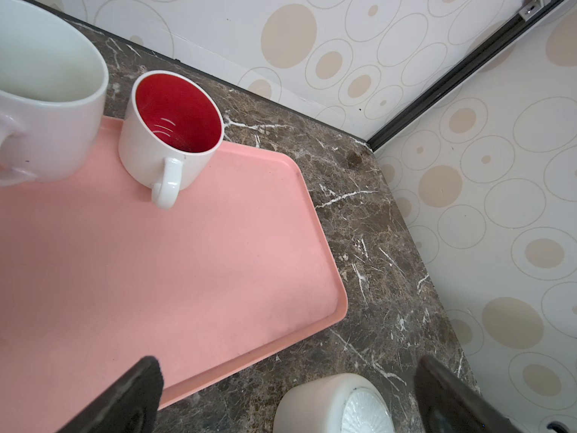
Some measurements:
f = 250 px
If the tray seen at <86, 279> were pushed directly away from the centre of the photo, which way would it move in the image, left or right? left
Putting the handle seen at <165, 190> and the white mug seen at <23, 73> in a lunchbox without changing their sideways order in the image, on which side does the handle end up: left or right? right
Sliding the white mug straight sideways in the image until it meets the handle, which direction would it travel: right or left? right
